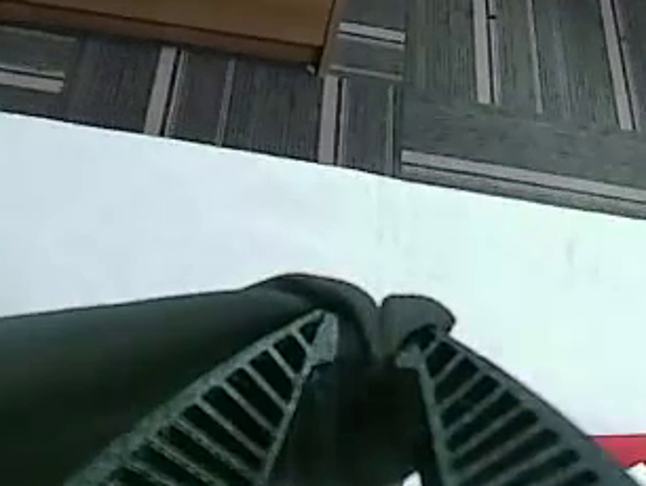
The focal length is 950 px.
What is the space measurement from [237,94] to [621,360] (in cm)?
103.8

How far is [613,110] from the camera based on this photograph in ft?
4.734

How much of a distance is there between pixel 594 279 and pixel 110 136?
21.7 cm

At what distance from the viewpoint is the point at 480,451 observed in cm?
10.1

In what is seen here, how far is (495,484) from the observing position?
0.314 feet

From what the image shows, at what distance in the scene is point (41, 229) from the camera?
1.261ft

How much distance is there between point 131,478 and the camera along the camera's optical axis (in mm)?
96

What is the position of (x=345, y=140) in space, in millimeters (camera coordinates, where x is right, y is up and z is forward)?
(31, 145, 1343)

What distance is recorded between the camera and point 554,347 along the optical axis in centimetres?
39.0

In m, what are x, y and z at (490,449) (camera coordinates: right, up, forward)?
(0.018, -0.022, 0.101)

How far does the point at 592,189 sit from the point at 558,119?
0.132 metres

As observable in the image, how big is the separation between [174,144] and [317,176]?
6.2cm

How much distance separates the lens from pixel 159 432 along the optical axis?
0.102m

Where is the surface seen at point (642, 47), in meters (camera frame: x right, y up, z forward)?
(0.532, 0.326, 1.533)

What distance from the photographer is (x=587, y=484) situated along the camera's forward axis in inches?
3.69

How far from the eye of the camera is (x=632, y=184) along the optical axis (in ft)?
4.498

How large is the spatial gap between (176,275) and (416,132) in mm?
1022

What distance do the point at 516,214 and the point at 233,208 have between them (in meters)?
0.126
